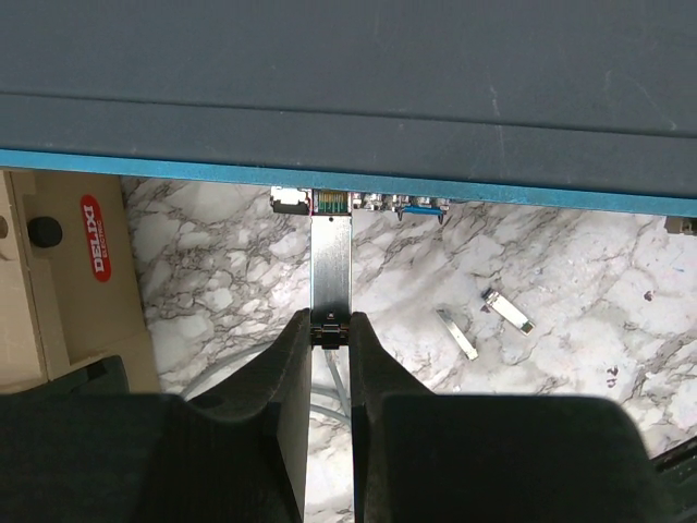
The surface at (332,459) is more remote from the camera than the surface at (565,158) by 33 centimetres.
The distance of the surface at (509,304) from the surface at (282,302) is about 22 centimetres.
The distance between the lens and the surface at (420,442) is 3 centimetres.
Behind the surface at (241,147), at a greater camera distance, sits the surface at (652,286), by 28 centimetres.
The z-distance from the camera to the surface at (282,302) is 44 centimetres.
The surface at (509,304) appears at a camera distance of 41 centimetres.
